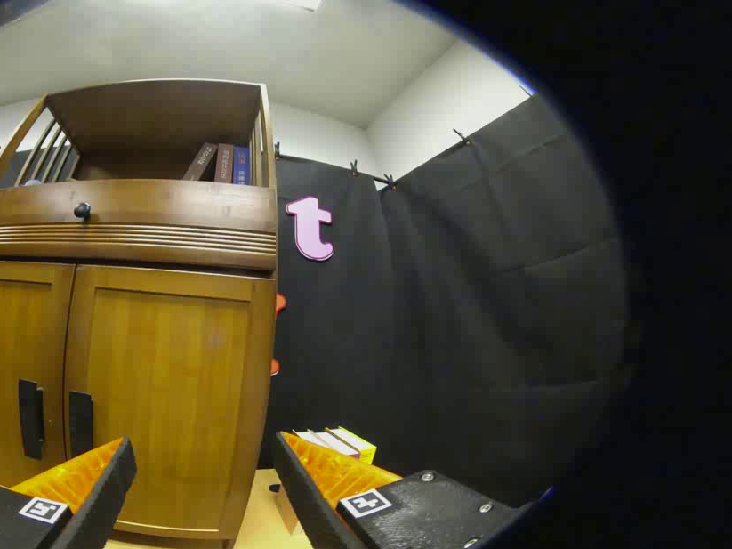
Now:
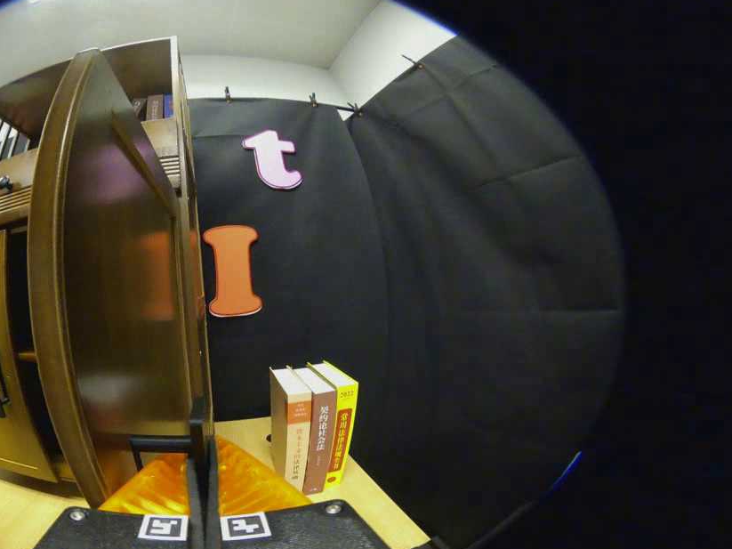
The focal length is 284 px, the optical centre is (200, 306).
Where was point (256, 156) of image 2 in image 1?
[296, 222]
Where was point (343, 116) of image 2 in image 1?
[378, 187]
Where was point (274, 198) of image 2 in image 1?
[305, 268]
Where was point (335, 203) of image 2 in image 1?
[360, 278]
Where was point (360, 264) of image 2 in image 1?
[372, 337]
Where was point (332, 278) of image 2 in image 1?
[345, 349]
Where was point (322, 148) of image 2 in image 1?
[355, 221]
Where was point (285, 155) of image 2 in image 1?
[321, 225]
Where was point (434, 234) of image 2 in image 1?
[444, 316]
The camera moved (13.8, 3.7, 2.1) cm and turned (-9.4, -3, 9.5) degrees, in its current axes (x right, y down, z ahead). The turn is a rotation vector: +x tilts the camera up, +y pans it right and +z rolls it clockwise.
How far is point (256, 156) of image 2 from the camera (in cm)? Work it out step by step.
Match in image 1: (296, 222)
Lens distortion: too large to triangulate
Depth ≈ 88.3 cm
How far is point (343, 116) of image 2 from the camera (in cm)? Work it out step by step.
Match in image 1: (378, 187)
Lens distortion: too large to triangulate
Depth ≈ 89.1 cm
